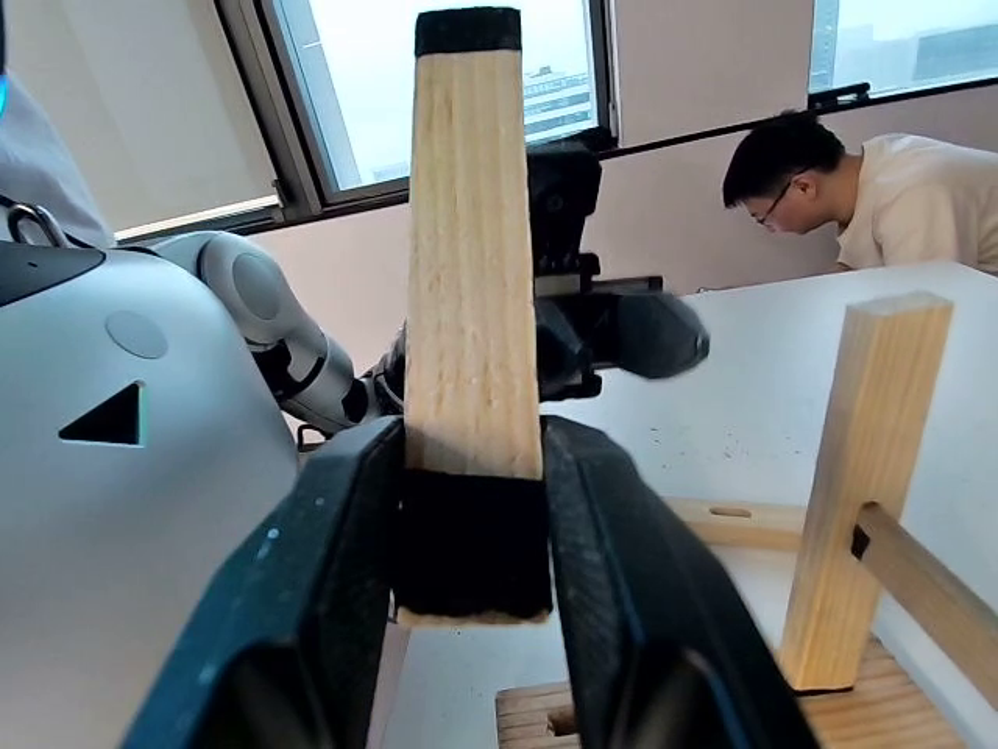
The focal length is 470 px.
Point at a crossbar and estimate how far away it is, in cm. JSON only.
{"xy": [930, 584], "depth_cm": 19.0}
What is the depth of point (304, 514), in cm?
6.5
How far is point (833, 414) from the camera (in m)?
0.222
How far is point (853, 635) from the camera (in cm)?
24.6
